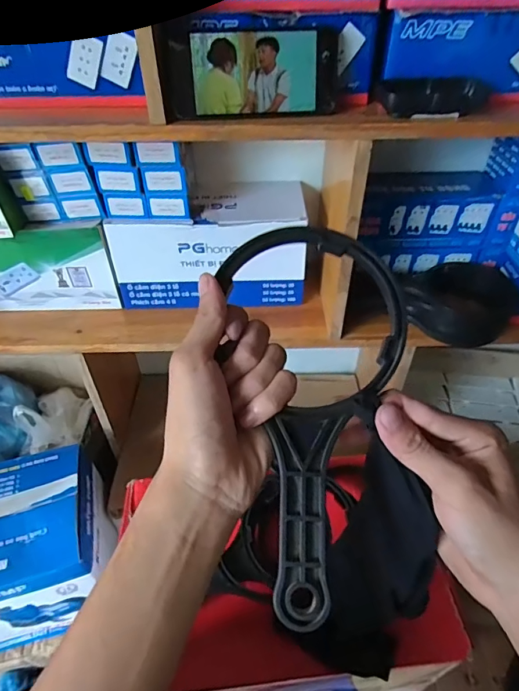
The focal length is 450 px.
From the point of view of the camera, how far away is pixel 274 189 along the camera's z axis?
0.666 metres

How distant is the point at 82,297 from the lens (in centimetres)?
69.4

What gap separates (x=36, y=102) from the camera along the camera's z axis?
49.5cm

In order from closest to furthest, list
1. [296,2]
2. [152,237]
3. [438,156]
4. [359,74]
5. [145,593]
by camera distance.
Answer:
[145,593] < [296,2] < [359,74] < [152,237] < [438,156]

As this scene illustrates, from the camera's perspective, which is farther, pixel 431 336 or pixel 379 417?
pixel 431 336

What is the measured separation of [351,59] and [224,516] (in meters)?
0.464

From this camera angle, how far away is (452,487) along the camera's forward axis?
0.853 ft

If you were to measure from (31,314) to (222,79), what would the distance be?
0.491 meters

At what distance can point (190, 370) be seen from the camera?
0.841ft

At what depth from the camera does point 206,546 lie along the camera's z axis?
0.252 m

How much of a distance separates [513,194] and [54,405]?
898 mm

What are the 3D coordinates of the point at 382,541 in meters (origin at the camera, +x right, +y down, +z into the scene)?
(0.091, 0.145, 0.329)

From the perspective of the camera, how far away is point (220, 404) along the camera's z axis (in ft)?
0.847

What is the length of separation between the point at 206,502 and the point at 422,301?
483 mm

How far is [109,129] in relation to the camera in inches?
18.16

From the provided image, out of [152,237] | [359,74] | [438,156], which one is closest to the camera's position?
[359,74]

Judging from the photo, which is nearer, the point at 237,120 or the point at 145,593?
the point at 145,593

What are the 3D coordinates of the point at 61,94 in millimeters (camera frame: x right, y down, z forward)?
(-218, -276, 491)

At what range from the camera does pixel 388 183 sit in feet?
2.155

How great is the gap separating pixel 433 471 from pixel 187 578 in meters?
0.154

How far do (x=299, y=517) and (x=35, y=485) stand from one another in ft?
1.905

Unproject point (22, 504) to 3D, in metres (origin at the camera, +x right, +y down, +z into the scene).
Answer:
(-0.353, 0.238, 0.667)

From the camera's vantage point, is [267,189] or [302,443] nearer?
[302,443]
